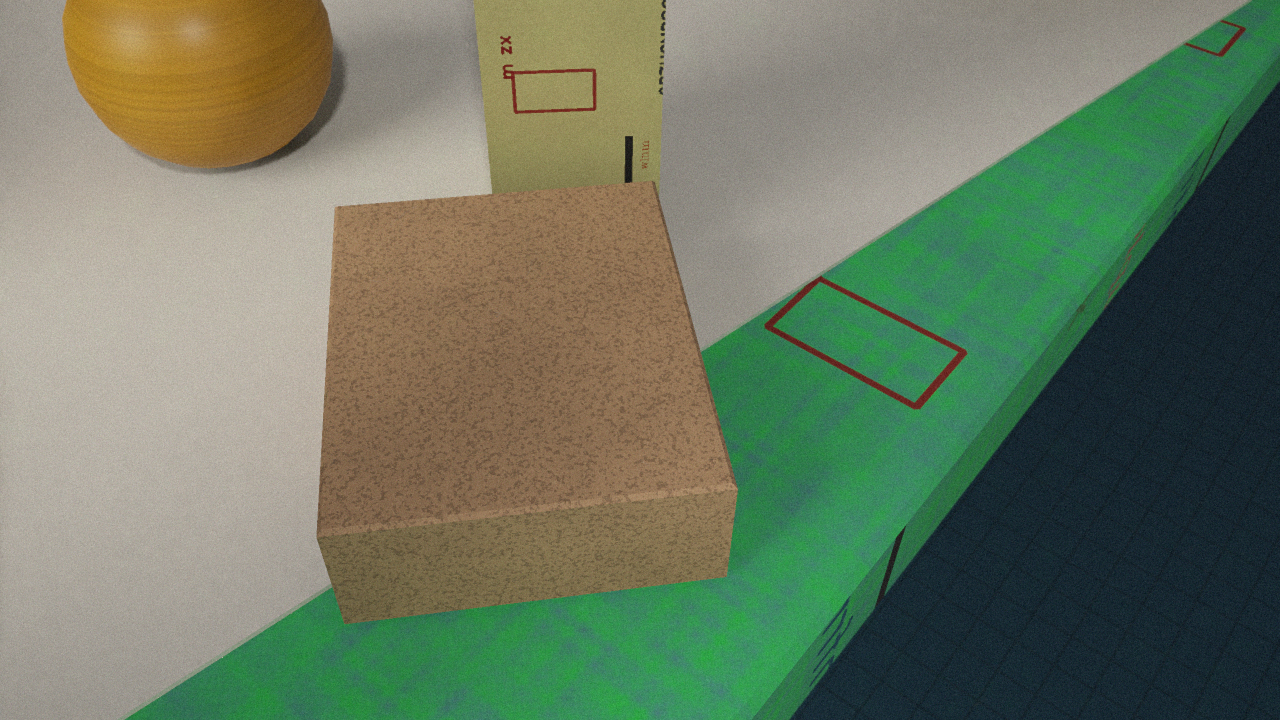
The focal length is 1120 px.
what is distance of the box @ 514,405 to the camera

190 mm

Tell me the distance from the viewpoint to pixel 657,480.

179 mm

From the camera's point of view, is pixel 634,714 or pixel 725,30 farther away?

pixel 725,30

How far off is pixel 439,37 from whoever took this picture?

325 mm

